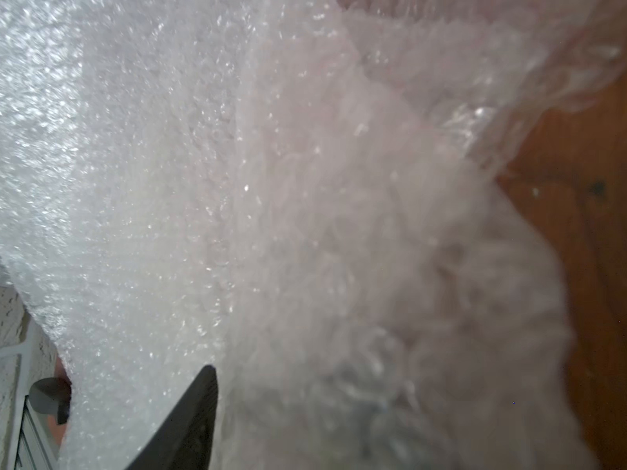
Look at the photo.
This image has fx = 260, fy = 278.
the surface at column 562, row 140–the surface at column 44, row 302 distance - 10.8 in
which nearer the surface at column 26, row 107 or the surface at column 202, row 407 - the surface at column 202, row 407
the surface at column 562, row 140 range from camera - 3.1 in
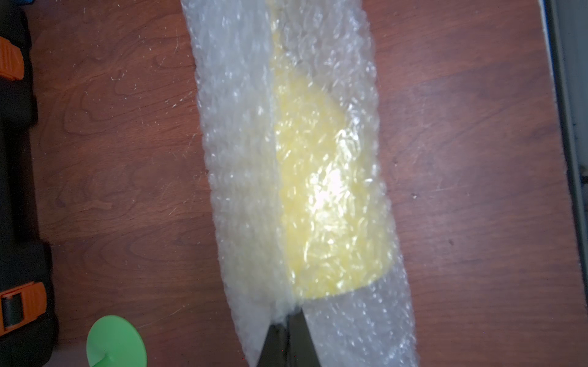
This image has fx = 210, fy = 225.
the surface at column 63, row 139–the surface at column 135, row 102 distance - 3.9 in
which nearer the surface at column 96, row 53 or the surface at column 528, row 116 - the surface at column 528, row 116
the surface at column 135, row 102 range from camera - 7.6 in
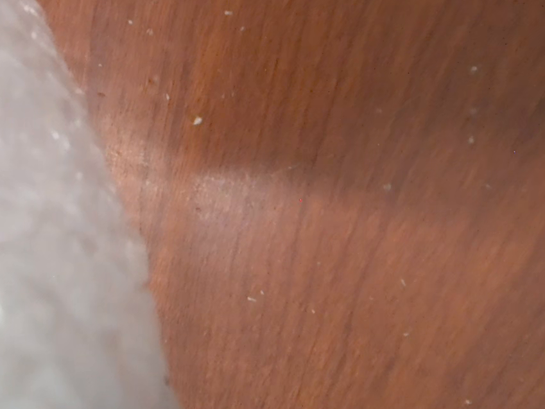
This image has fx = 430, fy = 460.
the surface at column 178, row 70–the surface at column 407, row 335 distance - 4.1 in
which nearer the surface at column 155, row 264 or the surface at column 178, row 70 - the surface at column 178, row 70
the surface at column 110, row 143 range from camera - 4.6 in
